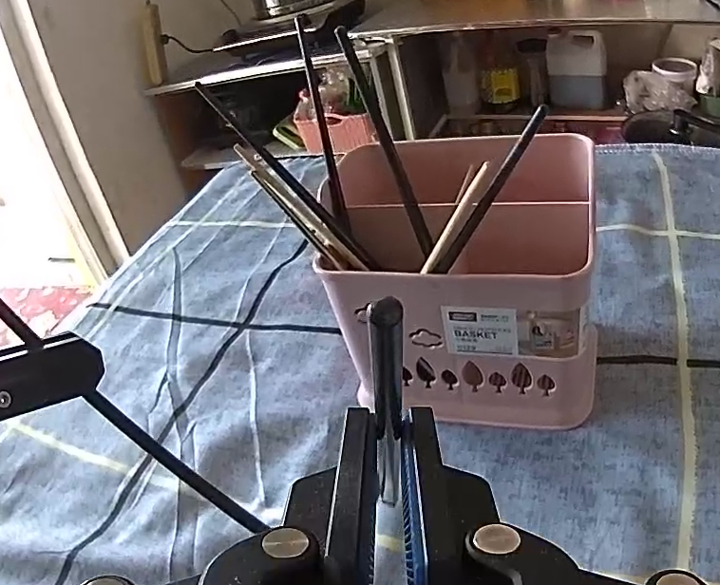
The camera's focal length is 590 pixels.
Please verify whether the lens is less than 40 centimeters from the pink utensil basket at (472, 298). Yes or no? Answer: Yes.
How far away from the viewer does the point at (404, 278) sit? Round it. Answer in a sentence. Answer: It's roughly 30 centimeters from the lens.
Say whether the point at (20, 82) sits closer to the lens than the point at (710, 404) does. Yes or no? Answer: No.
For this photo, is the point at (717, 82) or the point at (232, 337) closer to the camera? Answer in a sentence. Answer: The point at (232, 337) is closer.
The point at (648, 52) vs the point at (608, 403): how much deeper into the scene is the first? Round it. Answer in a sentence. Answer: It's 108 centimeters deeper.
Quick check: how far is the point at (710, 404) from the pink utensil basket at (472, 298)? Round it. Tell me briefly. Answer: 17 centimeters
